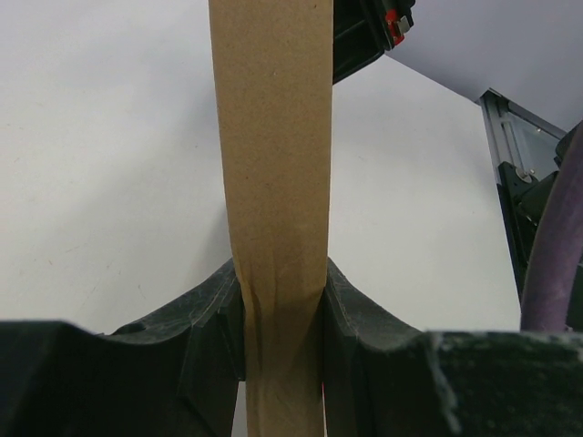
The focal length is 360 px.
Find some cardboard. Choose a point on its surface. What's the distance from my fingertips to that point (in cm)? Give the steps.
Where the fingertips would meet: at (284, 260), depth ~ 15.0 cm
Cardboard: at (271, 45), depth ~ 8.6 cm
Ahead = object depth - fingertip depth = 8.6 - 15.0 = -6.4 cm
Right of the fingertips ~ -0.1 cm
Down from the fingertips ~ -5.9 cm
Straight-line distance = sqrt(ahead**2 + right**2 + down**2) = sqrt((-6.4)**2 + (-0.1)**2 + (-5.9)**2) = 8.7 cm
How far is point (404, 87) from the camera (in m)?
0.571
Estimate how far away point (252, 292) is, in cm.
10.9
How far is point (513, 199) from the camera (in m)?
0.493
